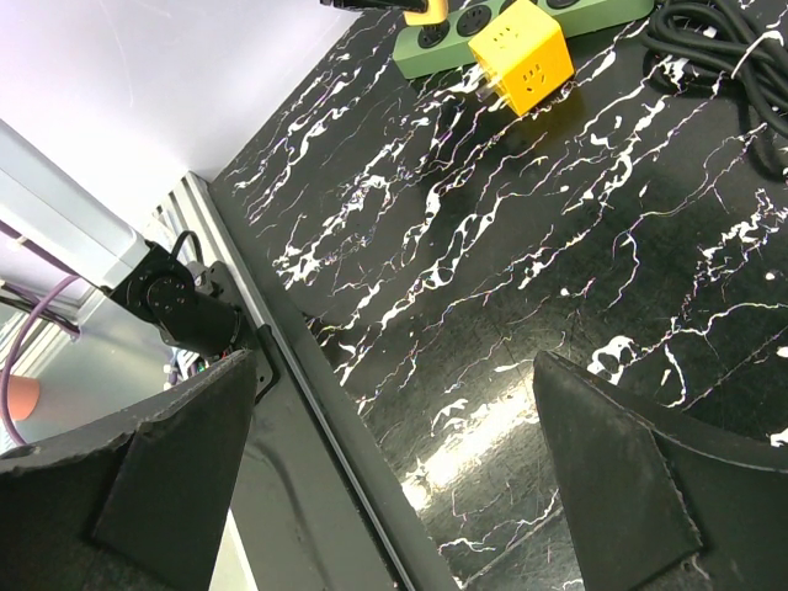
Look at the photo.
Suppose you trimmed away the right half of the picture. Would most of the yellow cube adapter near <521, 52> remain?
Answer: no
To approach the green power strip near <584, 17> from its side facing toward the gripper, should you come in from the left or right, in the camera's view?
Answer: left
